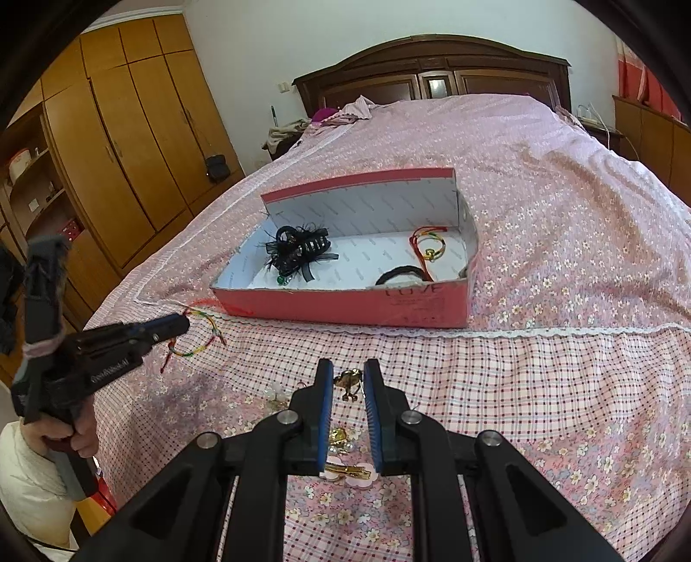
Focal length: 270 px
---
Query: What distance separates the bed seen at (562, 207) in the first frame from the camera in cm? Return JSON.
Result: {"value_cm": 27.4}
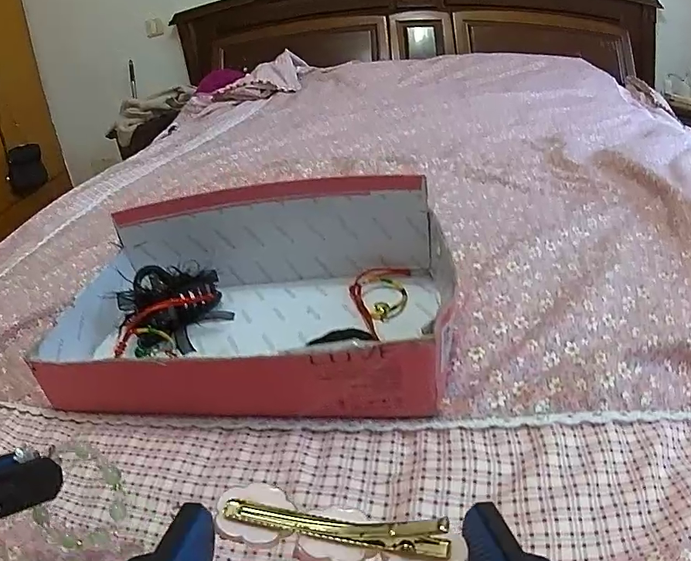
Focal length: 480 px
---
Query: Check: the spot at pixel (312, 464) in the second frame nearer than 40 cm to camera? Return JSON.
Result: {"value": true}
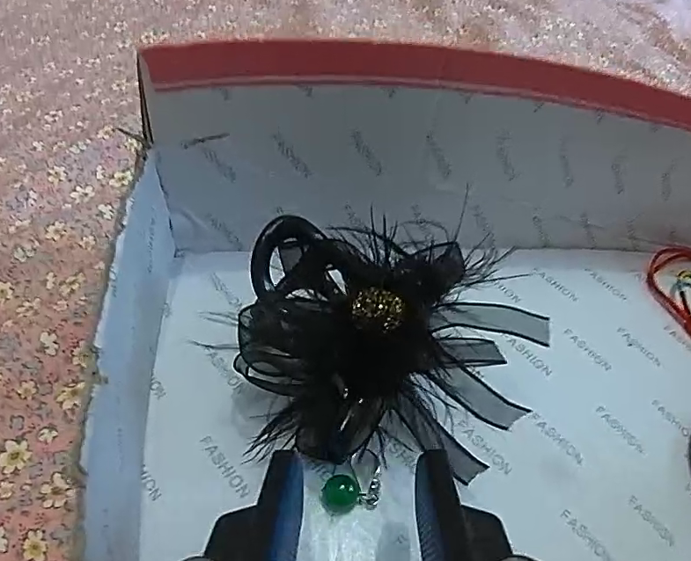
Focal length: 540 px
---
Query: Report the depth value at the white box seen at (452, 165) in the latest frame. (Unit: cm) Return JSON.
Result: {"value_cm": 19.4}
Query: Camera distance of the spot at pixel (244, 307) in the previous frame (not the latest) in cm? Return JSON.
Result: {"value_cm": 37.2}
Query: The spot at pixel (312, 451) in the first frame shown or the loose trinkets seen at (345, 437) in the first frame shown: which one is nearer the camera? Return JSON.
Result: {"value": "spot at pixel (312, 451) in the first frame shown"}
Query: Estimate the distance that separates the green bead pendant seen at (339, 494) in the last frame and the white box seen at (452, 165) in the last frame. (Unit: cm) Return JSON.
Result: {"value_cm": 12.2}
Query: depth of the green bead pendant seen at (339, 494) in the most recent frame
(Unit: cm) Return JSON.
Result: {"value_cm": 14.1}
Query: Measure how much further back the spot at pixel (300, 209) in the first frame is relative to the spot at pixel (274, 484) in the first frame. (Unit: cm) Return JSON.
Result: {"value_cm": 31.0}
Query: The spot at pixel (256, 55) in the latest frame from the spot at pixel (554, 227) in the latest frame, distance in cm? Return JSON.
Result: {"value_cm": 14.3}
